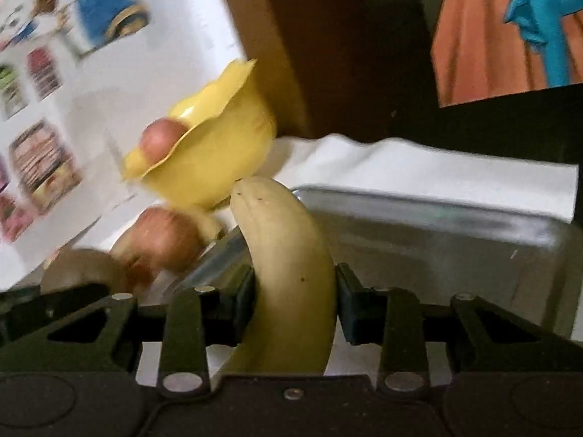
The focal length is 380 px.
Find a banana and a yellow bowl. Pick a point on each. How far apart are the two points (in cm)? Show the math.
Banana: at (288, 334), depth ≈ 10.8 cm
Yellow bowl: at (229, 120), depth ≈ 37.3 cm
Gap in the image plane ≈ 12.5 cm
Depth gap = 37.3 - 10.8 = 26.5 cm
Total distance = √(gap in the image plane² + depth gap²) = √(12.5² + 26.5²) = 29.3 cm
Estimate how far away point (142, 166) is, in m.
0.470
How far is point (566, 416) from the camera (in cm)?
3.9
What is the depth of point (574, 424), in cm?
3.6
